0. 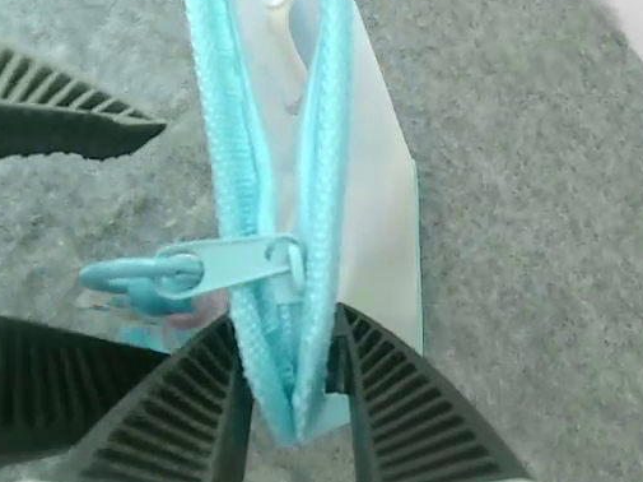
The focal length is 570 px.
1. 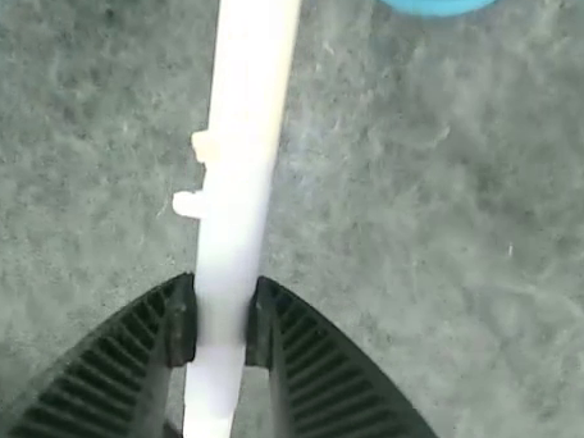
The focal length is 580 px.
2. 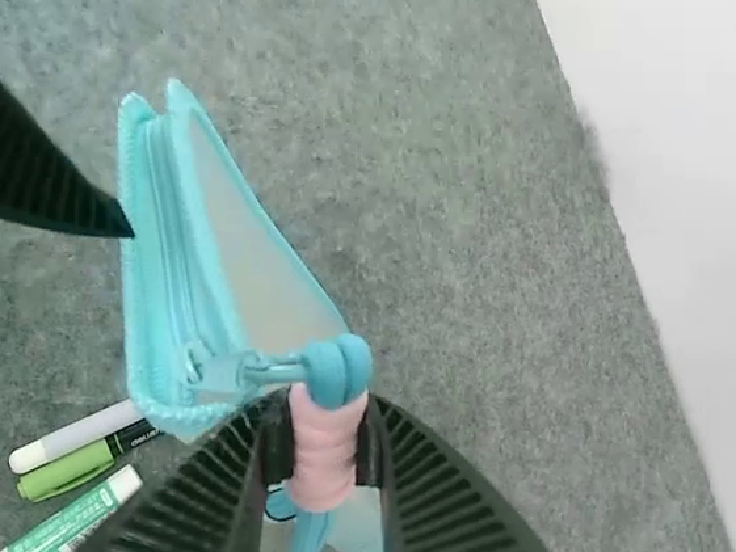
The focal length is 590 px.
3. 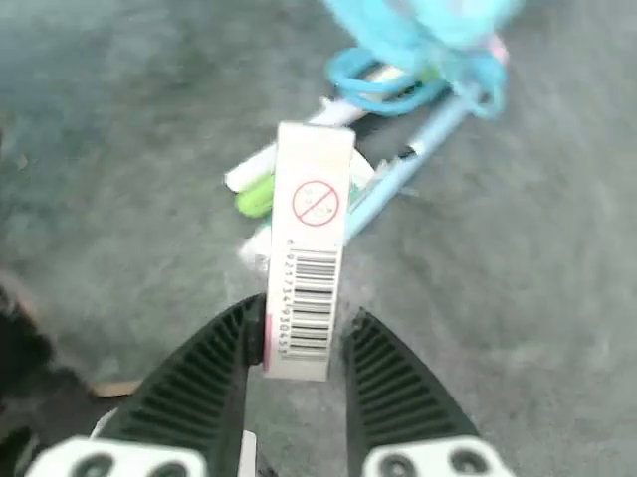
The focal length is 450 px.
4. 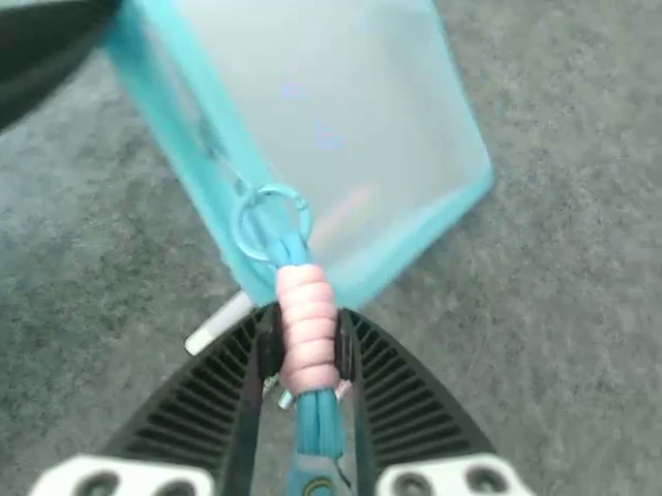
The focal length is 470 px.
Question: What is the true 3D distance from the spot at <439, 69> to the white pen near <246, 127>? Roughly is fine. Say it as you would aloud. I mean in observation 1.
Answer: eighty-nine millimetres

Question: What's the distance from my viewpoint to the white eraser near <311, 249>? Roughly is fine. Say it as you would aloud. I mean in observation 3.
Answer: one hundred five millimetres

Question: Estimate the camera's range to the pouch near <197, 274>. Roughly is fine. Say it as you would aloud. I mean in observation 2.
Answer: one hundred fifty millimetres

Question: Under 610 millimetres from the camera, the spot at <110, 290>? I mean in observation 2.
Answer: yes

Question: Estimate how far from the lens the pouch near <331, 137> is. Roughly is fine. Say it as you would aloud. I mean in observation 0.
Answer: one hundred nine millimetres

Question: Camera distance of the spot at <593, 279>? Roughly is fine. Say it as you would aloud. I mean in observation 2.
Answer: four hundred thirty-one millimetres

